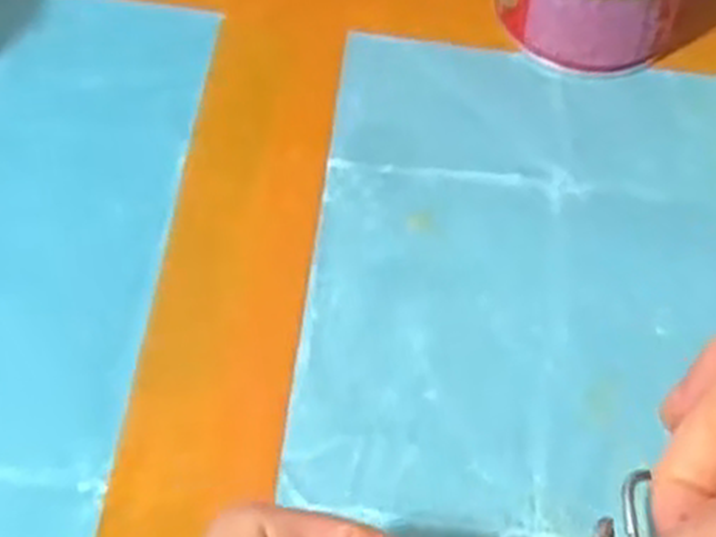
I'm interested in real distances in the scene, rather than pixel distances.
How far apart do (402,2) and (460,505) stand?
0.603 ft

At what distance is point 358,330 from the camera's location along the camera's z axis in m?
0.331

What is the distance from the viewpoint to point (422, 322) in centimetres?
33.1

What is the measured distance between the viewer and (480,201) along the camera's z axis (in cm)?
35.3

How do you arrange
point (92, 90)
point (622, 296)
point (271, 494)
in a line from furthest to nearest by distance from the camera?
point (92, 90), point (622, 296), point (271, 494)

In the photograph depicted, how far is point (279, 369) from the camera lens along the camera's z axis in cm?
32.4

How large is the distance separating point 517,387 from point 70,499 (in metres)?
0.119

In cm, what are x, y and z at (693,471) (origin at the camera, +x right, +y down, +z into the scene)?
(7.2, 4.3, 24.1)

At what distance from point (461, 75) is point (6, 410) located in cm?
17.5

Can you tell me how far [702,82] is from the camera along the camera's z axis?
386 millimetres

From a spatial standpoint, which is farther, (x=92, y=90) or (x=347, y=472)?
(x=92, y=90)

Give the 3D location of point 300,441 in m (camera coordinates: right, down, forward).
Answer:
(-0.015, 0.046, 0.312)

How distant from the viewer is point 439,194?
0.356 metres

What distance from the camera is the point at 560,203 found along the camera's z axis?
1.161 feet

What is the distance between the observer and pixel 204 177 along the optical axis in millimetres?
359

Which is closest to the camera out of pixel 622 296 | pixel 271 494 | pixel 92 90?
pixel 271 494

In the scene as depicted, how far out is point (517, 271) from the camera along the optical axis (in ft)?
1.112

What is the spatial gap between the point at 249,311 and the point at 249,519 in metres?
0.114

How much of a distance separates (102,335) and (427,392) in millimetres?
90

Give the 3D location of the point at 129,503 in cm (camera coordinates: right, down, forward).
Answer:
(-5.7, 5.9, 30.2)

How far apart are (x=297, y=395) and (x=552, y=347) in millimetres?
73

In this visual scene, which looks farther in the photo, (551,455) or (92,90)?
(92,90)

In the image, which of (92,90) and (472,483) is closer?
(472,483)
